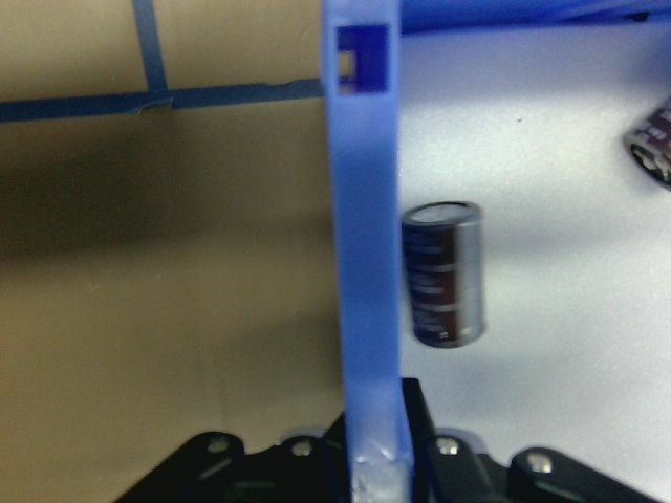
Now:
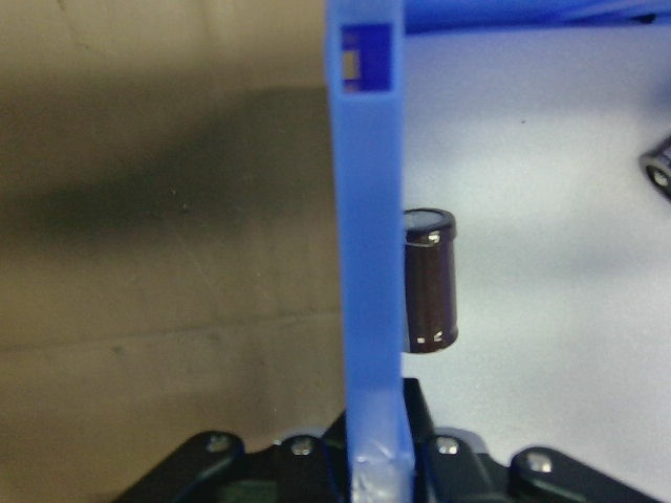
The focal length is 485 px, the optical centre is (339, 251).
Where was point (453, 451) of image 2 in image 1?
on the gripper
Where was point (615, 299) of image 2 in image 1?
out of view
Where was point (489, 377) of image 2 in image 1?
out of view
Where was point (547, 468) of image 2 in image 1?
on the gripper
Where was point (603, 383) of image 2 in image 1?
out of view
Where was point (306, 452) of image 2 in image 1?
on the gripper
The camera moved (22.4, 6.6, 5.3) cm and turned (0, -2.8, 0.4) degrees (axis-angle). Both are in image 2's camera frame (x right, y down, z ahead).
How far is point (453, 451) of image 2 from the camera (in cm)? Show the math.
Same point in image 1: it moves with the camera, so can't triangulate
Depth ≈ 11.2 cm
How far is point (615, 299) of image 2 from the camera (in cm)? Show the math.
Same point in image 1: out of view, so can't triangulate
Depth ≈ 29.1 cm
